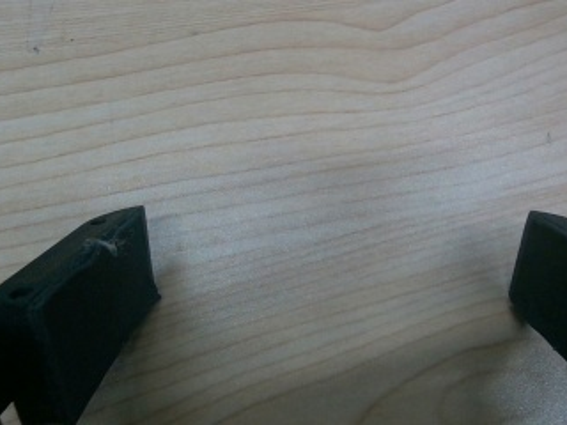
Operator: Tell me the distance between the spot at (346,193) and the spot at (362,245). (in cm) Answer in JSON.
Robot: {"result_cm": 1.6}
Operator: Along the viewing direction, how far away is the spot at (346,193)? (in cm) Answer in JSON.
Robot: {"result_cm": 10.9}
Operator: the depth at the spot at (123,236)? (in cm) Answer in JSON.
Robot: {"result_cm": 7.7}
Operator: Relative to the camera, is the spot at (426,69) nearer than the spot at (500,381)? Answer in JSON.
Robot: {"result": false}
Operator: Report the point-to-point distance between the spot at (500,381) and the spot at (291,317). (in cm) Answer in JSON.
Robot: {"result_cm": 5.1}
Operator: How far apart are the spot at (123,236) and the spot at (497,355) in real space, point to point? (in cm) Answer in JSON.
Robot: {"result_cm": 8.9}
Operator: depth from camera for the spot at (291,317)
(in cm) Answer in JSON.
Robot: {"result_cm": 9.5}
